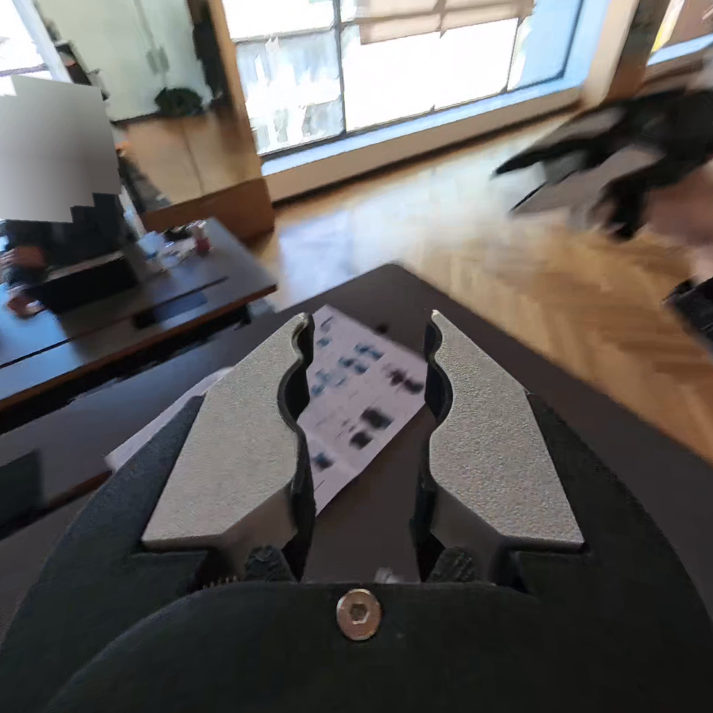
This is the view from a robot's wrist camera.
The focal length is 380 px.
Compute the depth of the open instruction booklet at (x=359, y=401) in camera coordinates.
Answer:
56.6cm
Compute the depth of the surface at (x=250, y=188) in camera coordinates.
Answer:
289.9cm
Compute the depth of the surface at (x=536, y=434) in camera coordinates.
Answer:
8.1cm
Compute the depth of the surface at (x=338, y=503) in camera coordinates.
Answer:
46.4cm
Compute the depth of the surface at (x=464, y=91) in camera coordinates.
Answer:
432.7cm
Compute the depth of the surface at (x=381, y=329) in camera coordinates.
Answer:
67.8cm
